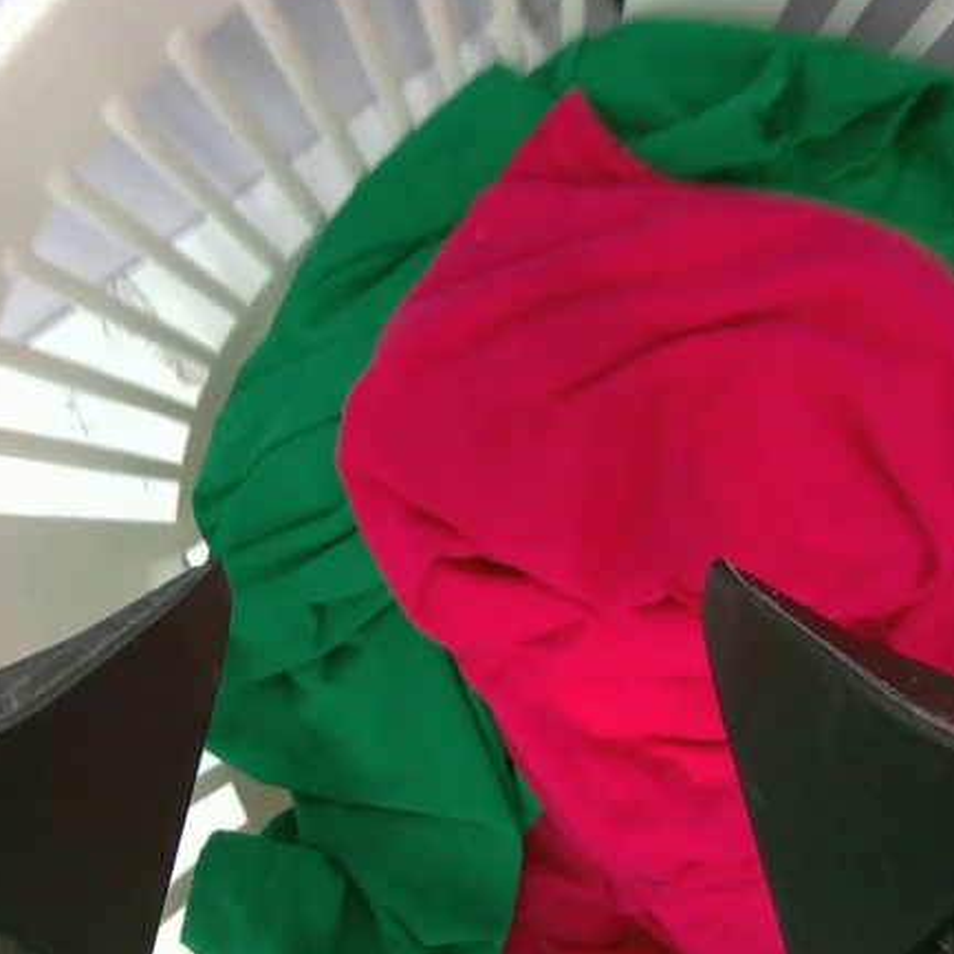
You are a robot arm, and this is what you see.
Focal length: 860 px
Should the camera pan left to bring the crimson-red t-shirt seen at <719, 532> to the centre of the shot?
No.

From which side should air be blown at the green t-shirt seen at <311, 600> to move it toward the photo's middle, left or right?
Left.

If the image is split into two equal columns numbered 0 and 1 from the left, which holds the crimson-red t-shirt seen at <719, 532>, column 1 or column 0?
Column 1.

